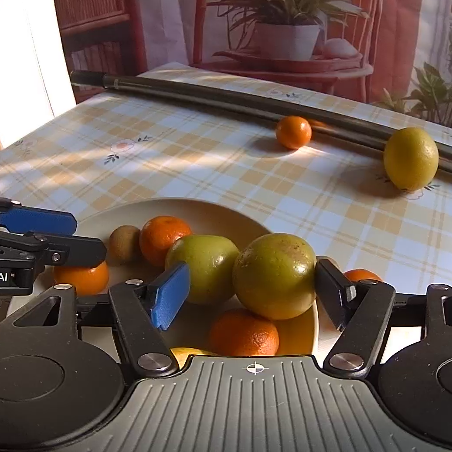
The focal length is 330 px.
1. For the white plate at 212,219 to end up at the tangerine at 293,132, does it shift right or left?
right
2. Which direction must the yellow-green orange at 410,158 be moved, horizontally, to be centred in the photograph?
left
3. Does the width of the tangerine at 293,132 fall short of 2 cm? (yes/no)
no
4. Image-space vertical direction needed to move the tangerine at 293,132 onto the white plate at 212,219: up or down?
down
